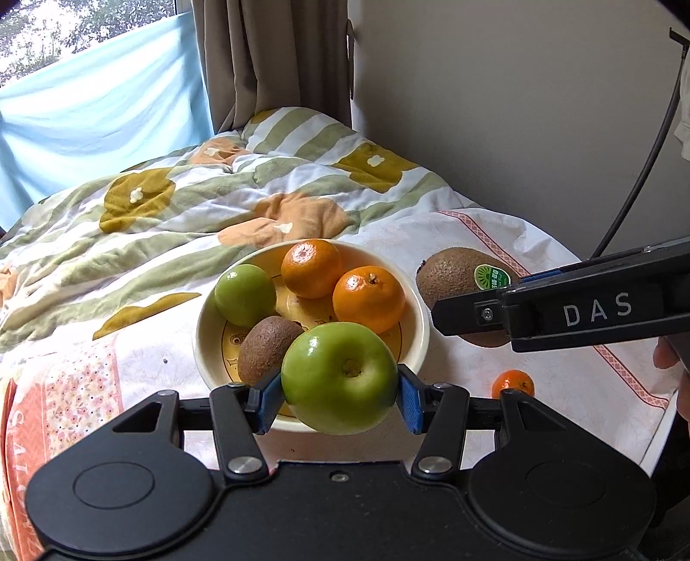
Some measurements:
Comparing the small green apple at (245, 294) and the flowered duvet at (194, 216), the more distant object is the flowered duvet.
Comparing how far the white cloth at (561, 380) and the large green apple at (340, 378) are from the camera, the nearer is the large green apple.
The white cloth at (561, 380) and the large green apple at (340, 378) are 26.1 cm apart.
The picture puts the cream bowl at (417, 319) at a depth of 26.8 cm.
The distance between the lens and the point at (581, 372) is 25.7 cm.
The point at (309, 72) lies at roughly 109.2 cm from the camera.
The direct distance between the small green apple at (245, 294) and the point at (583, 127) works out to 83.0 cm.
